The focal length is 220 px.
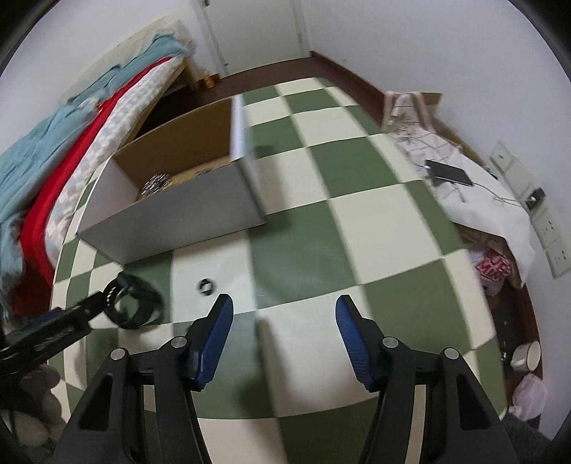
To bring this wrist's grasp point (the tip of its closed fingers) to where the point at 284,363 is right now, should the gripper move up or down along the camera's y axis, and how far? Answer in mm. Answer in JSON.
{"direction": "down", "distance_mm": 45}

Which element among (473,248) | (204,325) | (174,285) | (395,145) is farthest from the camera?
(473,248)

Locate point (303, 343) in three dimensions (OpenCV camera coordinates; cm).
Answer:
(1.3, 6.8, 13.8)

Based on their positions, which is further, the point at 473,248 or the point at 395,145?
the point at 473,248

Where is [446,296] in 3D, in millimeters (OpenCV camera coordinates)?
(124, 41, 130)

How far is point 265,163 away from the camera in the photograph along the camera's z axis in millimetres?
228

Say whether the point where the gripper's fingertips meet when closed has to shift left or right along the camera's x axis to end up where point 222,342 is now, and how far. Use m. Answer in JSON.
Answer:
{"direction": "left", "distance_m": 0.028}

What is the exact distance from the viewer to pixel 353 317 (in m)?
0.087

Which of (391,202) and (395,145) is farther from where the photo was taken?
(395,145)

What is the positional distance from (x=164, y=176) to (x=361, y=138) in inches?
9.73

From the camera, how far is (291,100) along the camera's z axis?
296 mm

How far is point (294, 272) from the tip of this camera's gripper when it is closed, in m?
0.038

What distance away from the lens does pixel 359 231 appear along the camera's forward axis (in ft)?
0.558

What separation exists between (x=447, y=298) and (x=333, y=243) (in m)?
0.103

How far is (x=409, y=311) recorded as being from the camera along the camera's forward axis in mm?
133

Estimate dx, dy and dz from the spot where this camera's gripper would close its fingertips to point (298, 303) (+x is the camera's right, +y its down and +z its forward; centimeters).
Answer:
(0.9, 0.6, 2.3)

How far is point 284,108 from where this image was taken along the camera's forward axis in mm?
285

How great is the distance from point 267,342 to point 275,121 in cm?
26.7

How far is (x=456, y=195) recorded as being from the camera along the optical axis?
430mm

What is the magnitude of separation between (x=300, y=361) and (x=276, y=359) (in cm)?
1.7

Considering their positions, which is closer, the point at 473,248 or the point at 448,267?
the point at 448,267

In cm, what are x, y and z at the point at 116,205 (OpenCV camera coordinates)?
(-20.1, -4.5, 20.5)

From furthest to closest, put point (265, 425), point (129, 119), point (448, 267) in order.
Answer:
1. point (129, 119)
2. point (448, 267)
3. point (265, 425)

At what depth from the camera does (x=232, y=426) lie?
11.4 cm

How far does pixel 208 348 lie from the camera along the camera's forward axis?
0.234 ft

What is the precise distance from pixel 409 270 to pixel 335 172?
11.6cm

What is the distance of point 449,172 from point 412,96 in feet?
0.905
